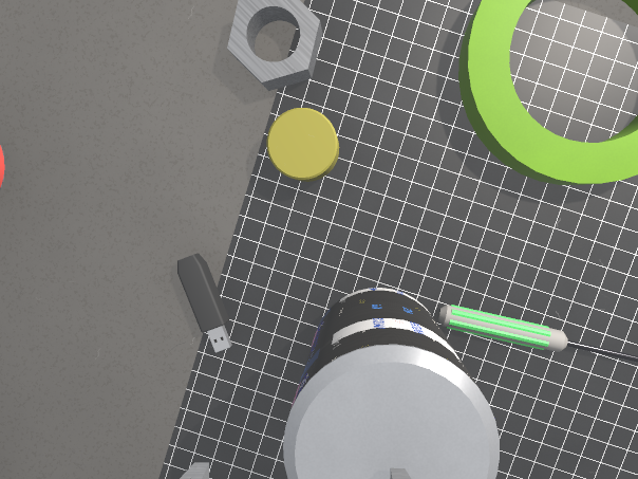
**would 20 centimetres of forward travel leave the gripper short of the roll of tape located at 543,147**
No

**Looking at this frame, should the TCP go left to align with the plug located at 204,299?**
Yes

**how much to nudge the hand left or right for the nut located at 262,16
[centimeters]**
Left 2.5 centimetres

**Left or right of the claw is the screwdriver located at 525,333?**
Right

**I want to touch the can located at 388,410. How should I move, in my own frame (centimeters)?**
Right 2.6 centimetres / up 1.8 centimetres / forward 0.7 centimetres

